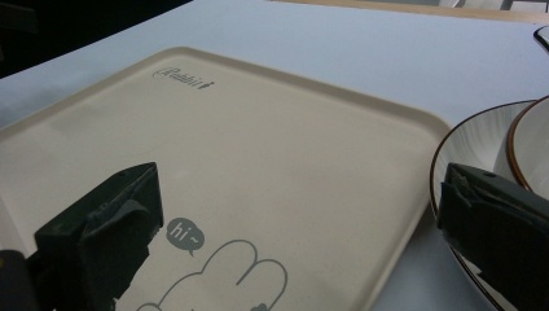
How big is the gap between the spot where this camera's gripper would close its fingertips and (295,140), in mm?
122

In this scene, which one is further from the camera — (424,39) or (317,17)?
(317,17)

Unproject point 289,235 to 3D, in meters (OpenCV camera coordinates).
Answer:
(0.009, 0.049, 0.172)

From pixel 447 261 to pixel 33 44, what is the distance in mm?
636

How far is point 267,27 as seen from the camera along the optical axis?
43.5 cm

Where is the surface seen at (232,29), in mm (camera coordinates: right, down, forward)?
(-67, -203, 453)

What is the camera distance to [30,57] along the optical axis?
0.468m

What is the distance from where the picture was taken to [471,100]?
0.798 ft

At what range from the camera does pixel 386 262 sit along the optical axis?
14.7 centimetres

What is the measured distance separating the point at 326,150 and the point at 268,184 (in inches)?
2.11

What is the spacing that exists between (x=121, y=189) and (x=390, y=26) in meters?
0.407

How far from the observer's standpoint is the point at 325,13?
0.449 meters

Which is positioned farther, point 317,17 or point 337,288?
point 317,17

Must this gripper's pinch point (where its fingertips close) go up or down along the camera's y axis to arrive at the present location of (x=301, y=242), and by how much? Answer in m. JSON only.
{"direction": "down", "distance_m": 0.046}

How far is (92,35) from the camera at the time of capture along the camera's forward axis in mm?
523

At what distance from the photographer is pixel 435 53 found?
30.8 centimetres

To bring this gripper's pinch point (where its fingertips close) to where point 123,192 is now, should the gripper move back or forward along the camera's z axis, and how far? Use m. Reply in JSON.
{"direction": "back", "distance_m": 0.042}

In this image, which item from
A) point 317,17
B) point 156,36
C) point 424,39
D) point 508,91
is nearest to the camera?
point 508,91

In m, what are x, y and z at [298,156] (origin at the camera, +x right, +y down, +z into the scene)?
(0.019, 0.001, 0.219)

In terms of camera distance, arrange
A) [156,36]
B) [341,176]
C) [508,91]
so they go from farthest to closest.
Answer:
[156,36] → [508,91] → [341,176]

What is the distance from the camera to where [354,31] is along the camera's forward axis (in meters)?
0.380

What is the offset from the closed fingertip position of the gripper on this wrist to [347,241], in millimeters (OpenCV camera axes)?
(34, 44, 51)

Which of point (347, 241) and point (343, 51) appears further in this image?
point (343, 51)

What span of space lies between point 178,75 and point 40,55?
31.5 centimetres

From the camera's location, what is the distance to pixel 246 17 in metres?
0.486

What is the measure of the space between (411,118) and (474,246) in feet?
0.563

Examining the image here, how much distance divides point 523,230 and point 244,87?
0.275 m
